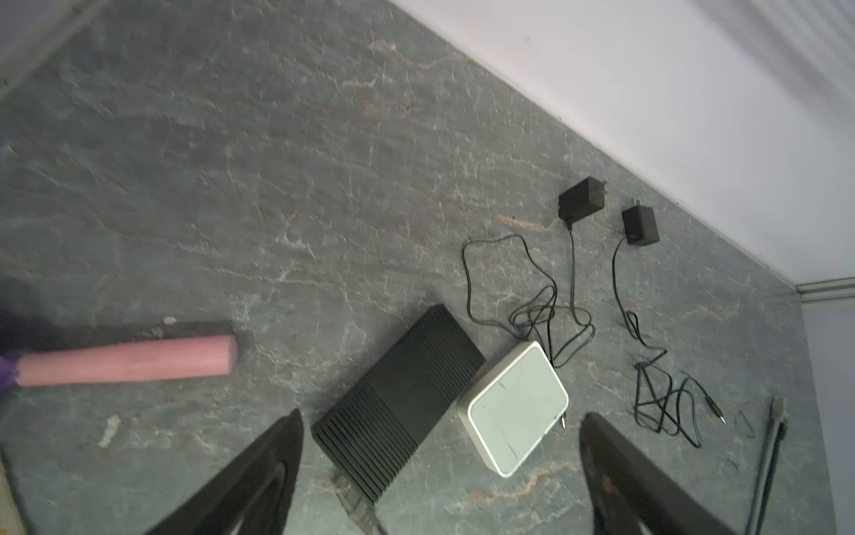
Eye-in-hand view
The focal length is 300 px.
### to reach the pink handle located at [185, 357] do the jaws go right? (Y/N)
N

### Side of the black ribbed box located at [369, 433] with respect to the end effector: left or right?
Left.

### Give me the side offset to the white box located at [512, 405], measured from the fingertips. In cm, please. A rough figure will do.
Something like 8 centimetres right.

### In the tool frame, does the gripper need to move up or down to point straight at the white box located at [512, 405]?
The gripper should go down.

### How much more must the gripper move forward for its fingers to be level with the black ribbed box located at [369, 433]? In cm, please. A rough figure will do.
Still 9 centimetres.

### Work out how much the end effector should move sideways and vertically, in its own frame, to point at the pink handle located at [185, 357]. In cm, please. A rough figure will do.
You'd move 16 centimetres left and 5 centimetres down.

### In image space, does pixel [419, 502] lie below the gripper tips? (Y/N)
Y.

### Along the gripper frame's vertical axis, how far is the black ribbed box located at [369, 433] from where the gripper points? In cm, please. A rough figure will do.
It's 12 centimetres down.

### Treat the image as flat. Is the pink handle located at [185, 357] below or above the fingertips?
In the image, the pink handle located at [185, 357] is above the fingertips.

